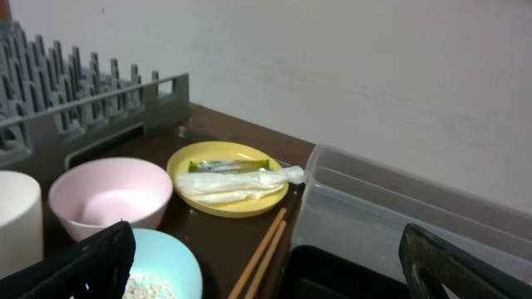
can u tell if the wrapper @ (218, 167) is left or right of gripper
Left
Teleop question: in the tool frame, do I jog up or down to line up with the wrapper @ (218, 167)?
Down
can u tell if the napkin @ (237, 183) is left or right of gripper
Left
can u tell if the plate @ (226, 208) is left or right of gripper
Left
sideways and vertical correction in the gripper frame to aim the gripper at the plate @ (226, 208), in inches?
Left by 2.1 in / down by 6.4 in
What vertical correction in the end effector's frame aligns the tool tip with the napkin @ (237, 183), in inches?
Down by 5.4 in
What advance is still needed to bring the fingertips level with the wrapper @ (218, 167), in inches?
Approximately 12.0 in
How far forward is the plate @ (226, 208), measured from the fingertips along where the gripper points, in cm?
Approximately 23.7 cm
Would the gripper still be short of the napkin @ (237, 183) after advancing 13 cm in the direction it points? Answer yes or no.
Yes
